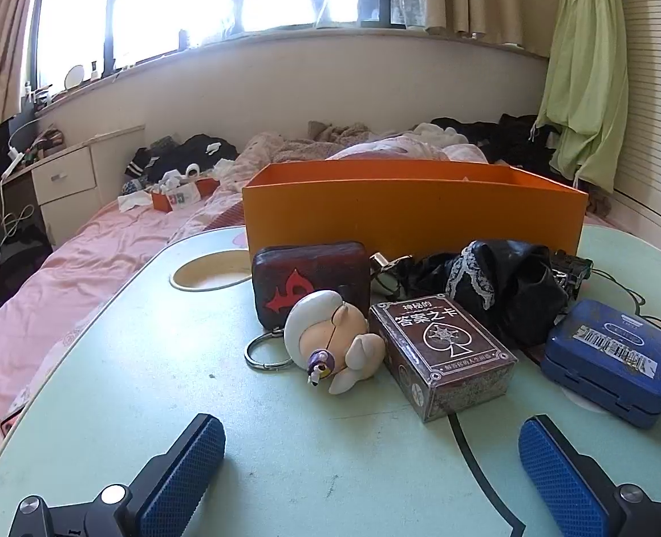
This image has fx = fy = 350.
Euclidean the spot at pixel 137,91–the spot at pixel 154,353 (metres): 1.65
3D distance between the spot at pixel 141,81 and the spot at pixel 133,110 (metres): 0.14
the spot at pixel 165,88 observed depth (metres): 1.30
